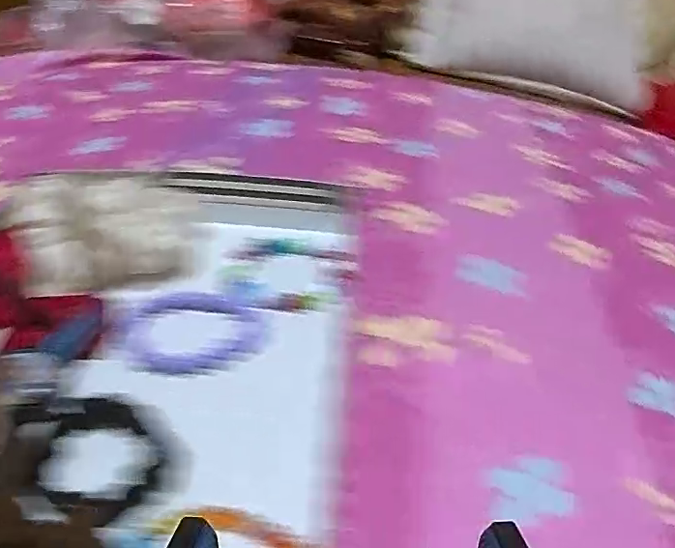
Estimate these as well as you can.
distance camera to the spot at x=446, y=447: 26 centimeters.
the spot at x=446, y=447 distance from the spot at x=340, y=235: 17 centimeters.
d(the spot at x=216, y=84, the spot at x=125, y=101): 11 centimeters.
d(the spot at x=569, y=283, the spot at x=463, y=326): 10 centimeters.
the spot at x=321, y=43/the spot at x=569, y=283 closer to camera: The spot at x=569, y=283.
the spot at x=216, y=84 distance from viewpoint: 66 centimeters.
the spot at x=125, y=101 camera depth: 61 centimeters.
